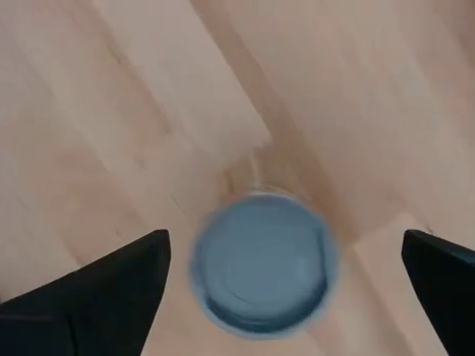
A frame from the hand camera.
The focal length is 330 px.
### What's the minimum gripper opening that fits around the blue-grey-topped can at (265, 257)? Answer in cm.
Close to 6.3 centimetres.

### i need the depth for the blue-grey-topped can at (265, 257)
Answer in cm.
The camera is 14.5 centimetres from the blue-grey-topped can at (265, 257).

